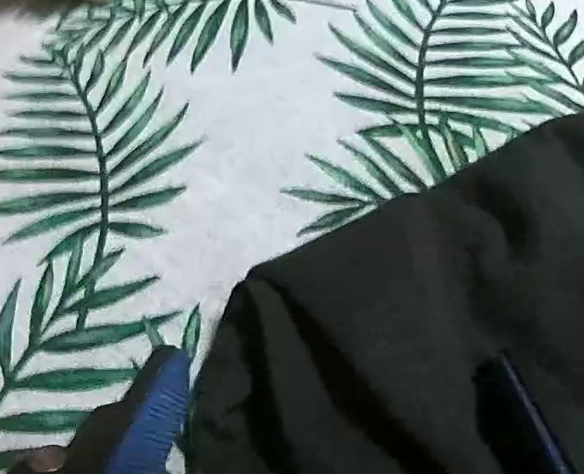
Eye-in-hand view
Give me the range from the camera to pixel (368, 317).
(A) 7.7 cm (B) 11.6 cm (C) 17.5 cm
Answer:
B
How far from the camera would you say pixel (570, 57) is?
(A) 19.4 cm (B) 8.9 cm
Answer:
A
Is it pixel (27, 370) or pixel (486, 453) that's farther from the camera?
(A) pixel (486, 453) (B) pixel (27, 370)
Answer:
B
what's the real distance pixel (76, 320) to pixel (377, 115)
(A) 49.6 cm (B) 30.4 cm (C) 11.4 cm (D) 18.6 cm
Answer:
C
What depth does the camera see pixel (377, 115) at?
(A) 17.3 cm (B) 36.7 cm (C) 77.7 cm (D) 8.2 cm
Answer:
A
